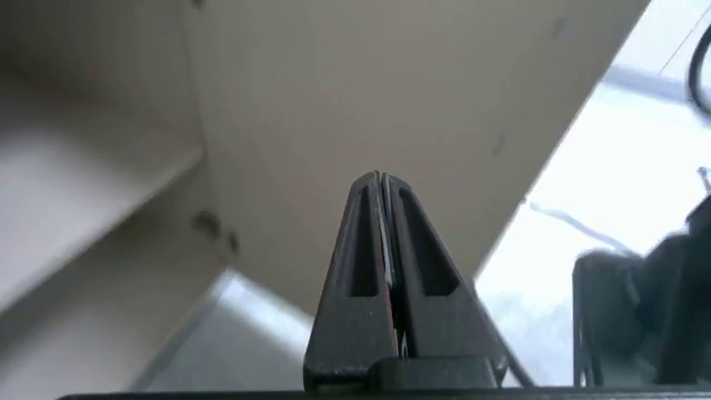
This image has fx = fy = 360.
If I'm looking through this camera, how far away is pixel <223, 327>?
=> Approx. 72.4 centimetres.
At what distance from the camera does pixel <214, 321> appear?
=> Approx. 72.6 centimetres.
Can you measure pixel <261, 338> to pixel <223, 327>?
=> Approx. 7.9 centimetres.
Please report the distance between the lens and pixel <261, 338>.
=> Approx. 73.0 centimetres.
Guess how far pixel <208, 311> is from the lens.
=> Approx. 73.0 centimetres.
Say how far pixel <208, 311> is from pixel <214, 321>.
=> Approx. 2.5 centimetres.
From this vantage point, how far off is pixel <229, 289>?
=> Approx. 77.3 centimetres.
